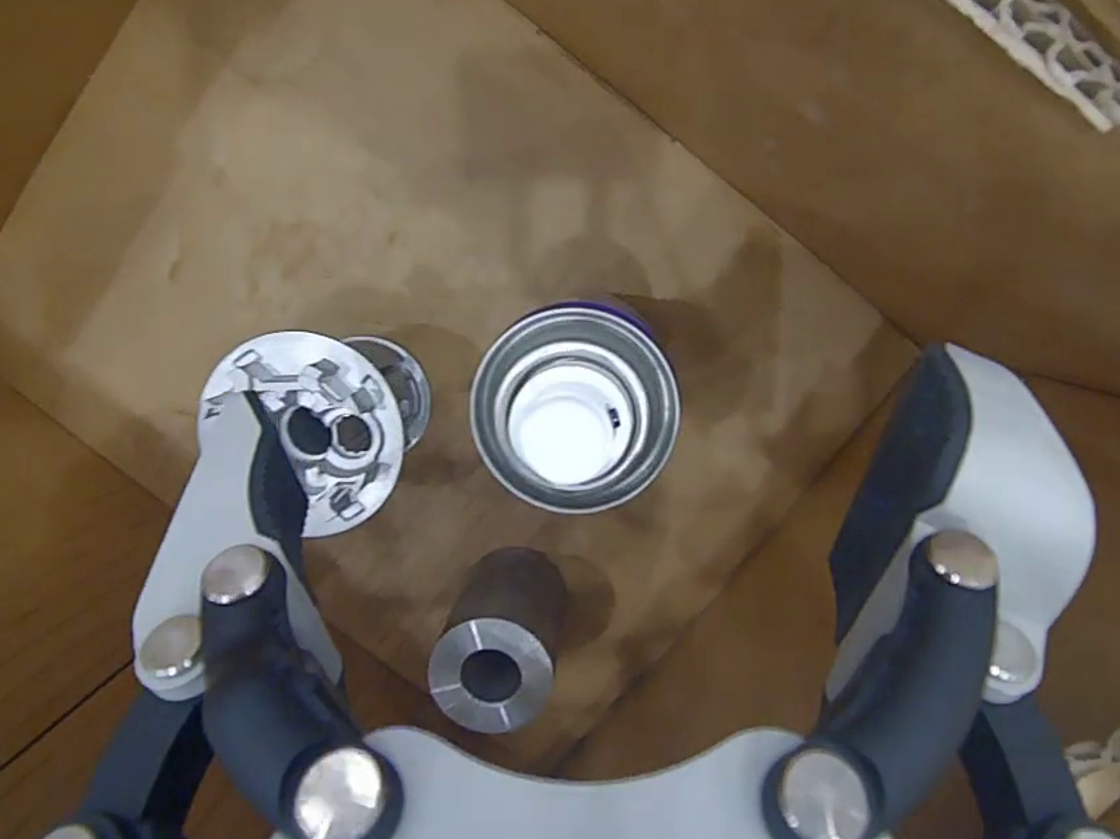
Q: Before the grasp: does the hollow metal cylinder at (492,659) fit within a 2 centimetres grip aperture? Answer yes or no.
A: No
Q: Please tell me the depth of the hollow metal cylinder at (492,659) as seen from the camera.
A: 20.1 centimetres
